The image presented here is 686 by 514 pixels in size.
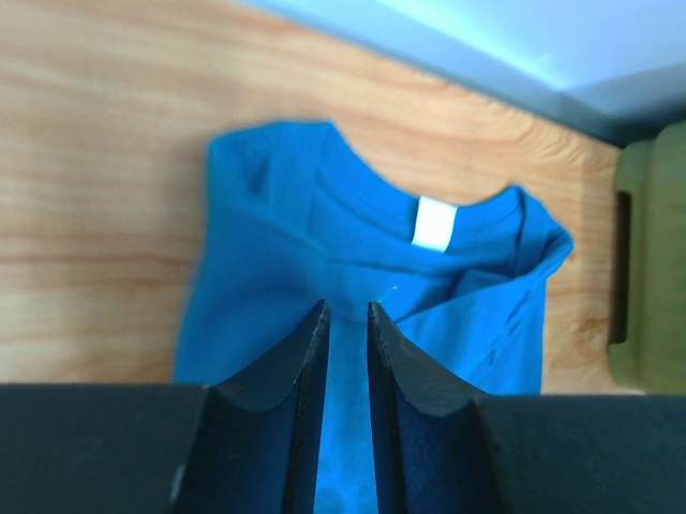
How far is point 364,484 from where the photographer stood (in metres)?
0.169

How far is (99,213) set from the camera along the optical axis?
0.125m

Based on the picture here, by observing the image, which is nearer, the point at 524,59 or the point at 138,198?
the point at 138,198

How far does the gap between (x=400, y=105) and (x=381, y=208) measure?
0.053m

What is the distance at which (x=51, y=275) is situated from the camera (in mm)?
118

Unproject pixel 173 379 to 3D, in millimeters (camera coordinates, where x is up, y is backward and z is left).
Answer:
(-39, -136, 58)

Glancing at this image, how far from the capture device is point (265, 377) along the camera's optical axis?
0.275ft

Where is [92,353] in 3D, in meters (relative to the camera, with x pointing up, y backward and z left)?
(-0.028, -0.125, 0.078)

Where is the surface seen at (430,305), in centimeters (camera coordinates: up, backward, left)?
(-2.2, -20.1, -3.8)

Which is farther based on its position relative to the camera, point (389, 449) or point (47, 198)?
point (47, 198)

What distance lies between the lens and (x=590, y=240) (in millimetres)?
325

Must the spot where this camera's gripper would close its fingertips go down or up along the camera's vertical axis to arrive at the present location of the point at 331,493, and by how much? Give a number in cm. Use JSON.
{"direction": "down", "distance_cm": 7.2}

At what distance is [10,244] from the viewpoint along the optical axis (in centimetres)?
11.3

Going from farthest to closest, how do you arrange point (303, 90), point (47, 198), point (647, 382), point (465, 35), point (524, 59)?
point (647, 382) → point (524, 59) → point (465, 35) → point (303, 90) → point (47, 198)

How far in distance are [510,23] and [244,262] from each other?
196mm

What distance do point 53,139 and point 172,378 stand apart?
8.0cm

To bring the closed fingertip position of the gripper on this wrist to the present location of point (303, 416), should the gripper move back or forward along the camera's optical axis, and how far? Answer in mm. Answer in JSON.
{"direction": "back", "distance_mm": 81}

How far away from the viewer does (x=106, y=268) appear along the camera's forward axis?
0.416 ft

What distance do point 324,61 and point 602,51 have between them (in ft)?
0.637

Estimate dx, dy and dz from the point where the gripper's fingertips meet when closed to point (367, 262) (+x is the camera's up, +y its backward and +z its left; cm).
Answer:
(1.9, -3.1, -0.8)

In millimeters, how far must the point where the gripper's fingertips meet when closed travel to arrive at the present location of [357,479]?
70

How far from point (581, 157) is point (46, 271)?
33.4 cm

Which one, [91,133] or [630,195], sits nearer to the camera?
[91,133]

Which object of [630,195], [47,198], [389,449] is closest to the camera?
[389,449]

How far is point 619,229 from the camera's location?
35.6 centimetres

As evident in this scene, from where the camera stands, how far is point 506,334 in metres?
0.211

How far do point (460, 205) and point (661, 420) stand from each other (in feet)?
0.666
